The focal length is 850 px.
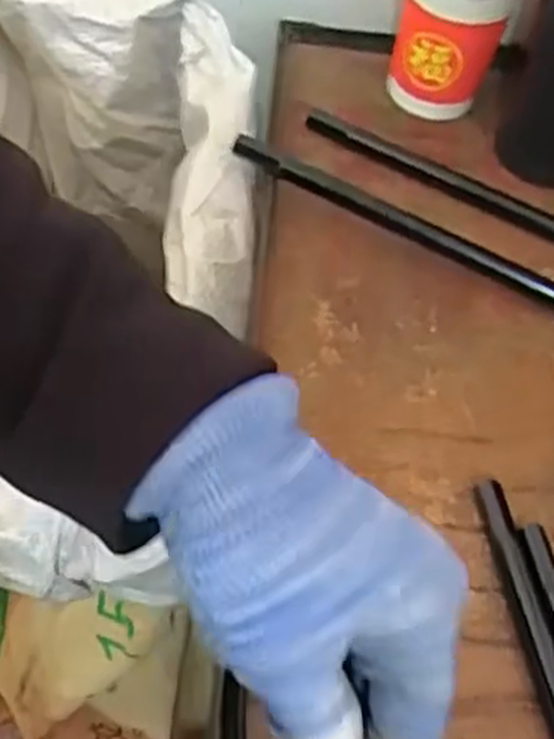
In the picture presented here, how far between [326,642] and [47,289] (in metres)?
0.12

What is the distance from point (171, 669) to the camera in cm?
57.6

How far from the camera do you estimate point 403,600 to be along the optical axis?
0.21 m

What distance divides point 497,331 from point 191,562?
27.0 cm

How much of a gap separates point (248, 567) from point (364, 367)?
226 mm

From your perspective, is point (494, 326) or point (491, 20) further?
point (491, 20)

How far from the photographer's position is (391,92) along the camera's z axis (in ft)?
1.81

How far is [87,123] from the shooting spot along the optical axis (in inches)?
22.63

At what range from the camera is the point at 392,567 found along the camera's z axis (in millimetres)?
215

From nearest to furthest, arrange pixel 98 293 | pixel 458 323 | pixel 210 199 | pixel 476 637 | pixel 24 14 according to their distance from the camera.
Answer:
pixel 98 293 < pixel 476 637 < pixel 458 323 < pixel 210 199 < pixel 24 14

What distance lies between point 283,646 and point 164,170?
46.1cm

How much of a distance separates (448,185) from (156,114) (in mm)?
204

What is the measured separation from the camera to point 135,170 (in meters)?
0.61

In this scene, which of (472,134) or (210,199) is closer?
(210,199)

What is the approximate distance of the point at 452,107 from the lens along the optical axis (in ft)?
1.78

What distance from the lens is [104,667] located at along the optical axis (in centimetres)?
51.8

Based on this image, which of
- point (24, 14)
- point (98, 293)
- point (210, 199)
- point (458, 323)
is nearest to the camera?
point (98, 293)

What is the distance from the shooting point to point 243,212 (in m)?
0.48

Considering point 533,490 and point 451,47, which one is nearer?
point 533,490

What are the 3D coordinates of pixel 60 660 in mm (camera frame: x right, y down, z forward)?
(-138, 185, 524)

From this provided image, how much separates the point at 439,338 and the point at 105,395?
0.24 meters

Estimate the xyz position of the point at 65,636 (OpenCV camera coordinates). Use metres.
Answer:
(-0.133, 0.167, 0.516)

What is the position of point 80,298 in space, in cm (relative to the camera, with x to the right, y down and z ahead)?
(-5.2, -1.9, 22.8)
